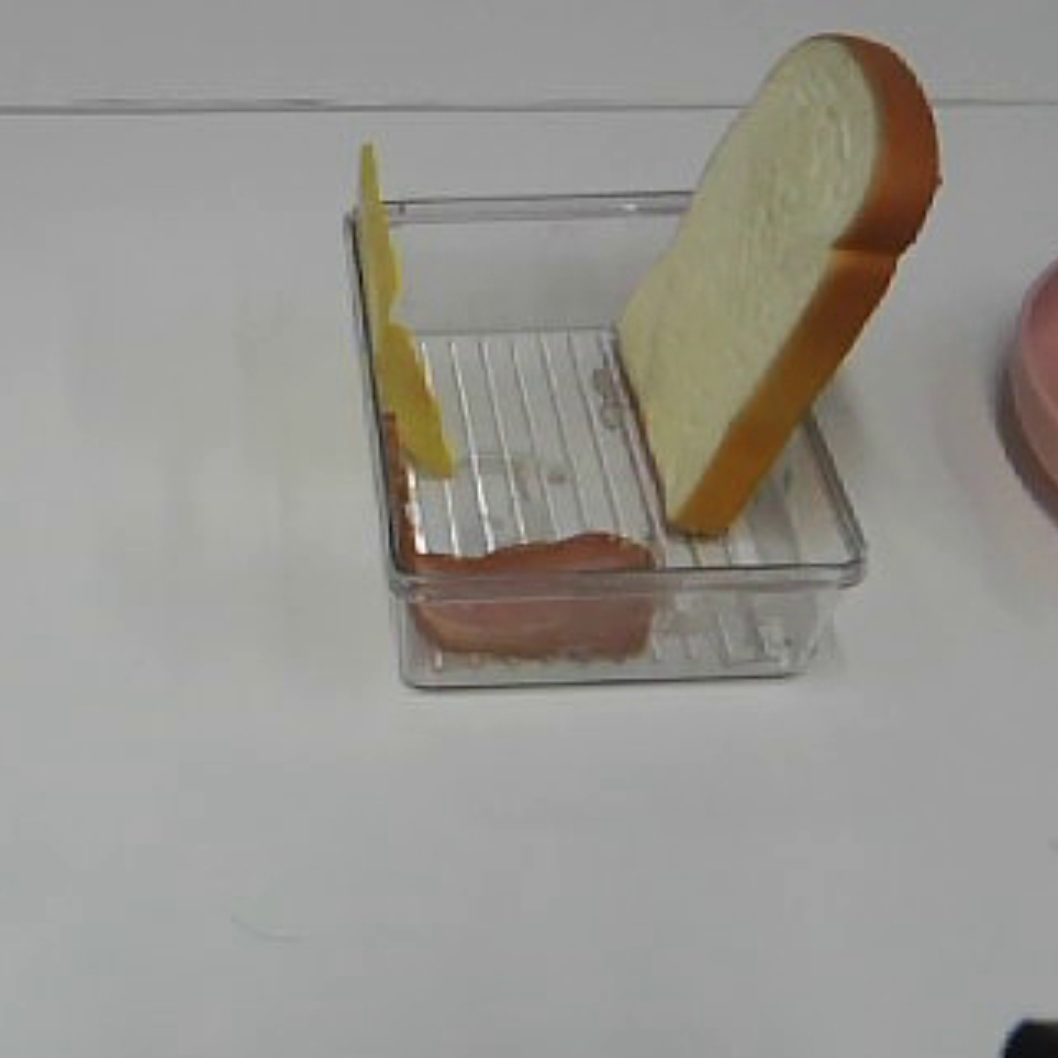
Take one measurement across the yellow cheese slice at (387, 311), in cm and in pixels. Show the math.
True size ≈ 9.0 cm
Edge pixels: (359, 205), (430, 473)
Apparent size = sqrt((430 - 359)^2 + (473 - 205)^2) = 277 px
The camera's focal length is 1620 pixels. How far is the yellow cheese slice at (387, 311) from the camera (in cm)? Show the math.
Depth = focal length * true size / apparent size = 1620 * 9.0 / 277 = 52.6 cm
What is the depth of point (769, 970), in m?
0.42
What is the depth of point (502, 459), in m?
0.55
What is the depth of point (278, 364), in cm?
57.7
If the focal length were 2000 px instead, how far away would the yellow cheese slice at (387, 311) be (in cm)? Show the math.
Depth = focal length * true size / apparent size = 2000 * 9.0 / 277 = 65.0 cm
